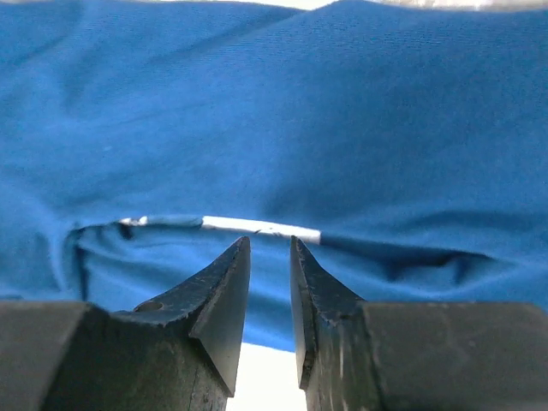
Estimate the camera's range to the t-shirt @ (342, 111).
5.5in
How far is point (430, 145) from me, looking through this camera?
5.7in
Tell me by how much the short white strip @ (257, 228) is farther from the camera than point (171, 303).
3.9in
how far away is the t-shirt @ (342, 111) from point (171, 303)
4.0in
From this vantage point, how far off is point (518, 115)?
5.2in
